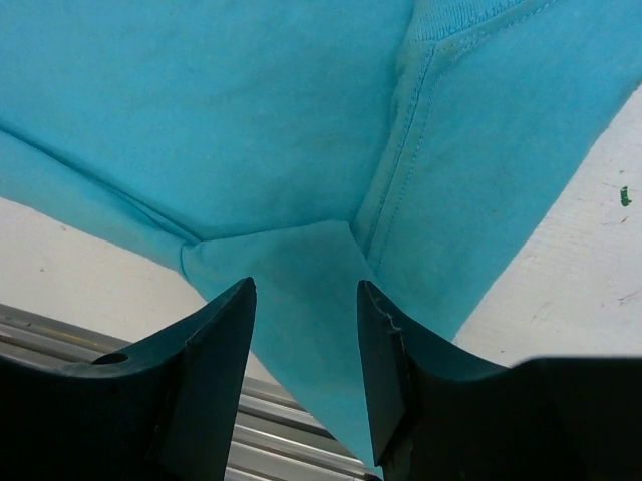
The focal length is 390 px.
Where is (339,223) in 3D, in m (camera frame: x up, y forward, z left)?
(0.010, 0.171, -0.008)

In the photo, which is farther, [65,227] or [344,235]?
[65,227]

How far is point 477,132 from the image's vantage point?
15.3cm

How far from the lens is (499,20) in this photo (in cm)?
13.8

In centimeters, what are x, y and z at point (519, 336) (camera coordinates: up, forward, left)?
(-4.4, 19.0, -9.6)

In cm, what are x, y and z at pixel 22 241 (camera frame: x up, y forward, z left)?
(0.3, 22.7, 17.4)

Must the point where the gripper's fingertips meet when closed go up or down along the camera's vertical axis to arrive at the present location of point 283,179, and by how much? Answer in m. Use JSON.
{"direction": "up", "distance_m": 0.047}

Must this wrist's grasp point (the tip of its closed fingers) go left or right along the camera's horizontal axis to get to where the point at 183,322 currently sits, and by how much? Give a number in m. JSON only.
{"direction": "left", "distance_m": 0.030}

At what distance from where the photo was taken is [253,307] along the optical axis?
157 millimetres

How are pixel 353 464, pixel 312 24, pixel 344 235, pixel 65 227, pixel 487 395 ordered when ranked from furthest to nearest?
pixel 353 464 → pixel 65 227 → pixel 344 235 → pixel 312 24 → pixel 487 395

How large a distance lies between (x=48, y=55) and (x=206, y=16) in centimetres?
8.0

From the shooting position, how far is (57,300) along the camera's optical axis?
24.1 centimetres

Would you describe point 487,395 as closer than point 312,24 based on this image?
Yes

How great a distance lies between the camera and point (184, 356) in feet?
0.260

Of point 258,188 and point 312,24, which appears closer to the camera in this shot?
point 312,24

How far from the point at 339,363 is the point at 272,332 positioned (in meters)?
0.036

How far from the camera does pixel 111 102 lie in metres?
0.179

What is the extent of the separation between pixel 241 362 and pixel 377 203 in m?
0.087

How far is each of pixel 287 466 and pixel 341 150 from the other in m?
0.220

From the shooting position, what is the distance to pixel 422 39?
0.470ft

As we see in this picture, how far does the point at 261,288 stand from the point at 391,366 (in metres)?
0.108

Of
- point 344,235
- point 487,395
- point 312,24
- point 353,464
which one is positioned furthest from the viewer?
point 353,464

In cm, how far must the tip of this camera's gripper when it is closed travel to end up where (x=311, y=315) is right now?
3.9

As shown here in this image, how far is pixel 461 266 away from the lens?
173 mm

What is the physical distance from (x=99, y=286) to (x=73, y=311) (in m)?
0.032

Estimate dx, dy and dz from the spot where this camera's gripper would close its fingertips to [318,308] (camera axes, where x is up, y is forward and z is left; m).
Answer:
(-0.012, 0.034, -0.005)

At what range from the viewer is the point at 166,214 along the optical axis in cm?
19.8
